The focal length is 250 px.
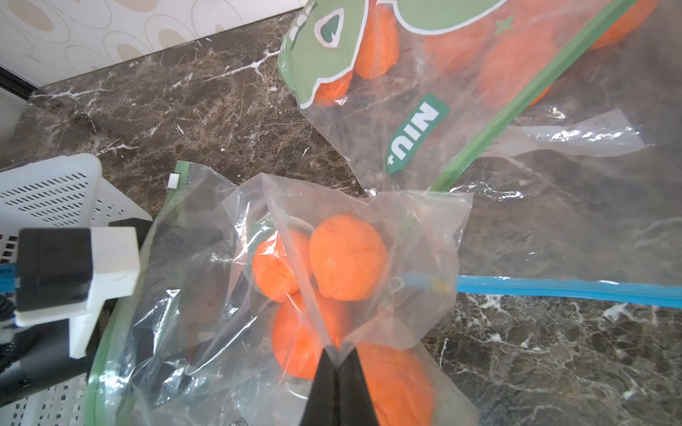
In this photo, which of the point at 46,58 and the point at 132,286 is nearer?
the point at 132,286

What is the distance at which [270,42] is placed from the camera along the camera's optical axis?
422 mm

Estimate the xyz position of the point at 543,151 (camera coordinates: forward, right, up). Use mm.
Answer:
(259, 209, 59)

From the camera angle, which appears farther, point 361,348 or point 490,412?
point 490,412

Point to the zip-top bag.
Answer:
[419,232]

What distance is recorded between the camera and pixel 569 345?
0.687 ft

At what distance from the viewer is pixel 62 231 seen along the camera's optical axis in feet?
0.420

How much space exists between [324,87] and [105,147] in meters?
0.436

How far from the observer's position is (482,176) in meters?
0.267

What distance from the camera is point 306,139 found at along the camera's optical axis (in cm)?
34.2

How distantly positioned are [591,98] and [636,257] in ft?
0.507

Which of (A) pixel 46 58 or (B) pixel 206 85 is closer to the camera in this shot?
(B) pixel 206 85

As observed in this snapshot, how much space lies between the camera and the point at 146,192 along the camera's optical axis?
38.8 centimetres

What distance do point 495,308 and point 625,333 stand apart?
9.4 centimetres

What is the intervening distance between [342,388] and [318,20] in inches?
13.01

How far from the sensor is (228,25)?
0.491m

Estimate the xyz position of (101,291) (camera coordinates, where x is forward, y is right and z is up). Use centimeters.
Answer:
(13.6, -13.2, -4.1)

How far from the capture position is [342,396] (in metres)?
0.069
